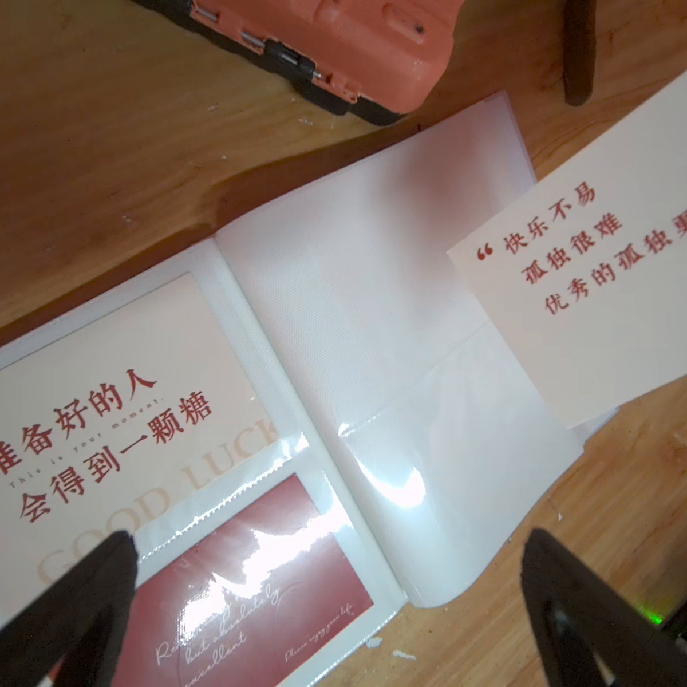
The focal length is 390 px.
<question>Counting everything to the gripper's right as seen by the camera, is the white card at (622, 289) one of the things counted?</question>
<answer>yes</answer>
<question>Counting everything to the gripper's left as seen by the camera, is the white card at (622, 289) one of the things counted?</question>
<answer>no</answer>
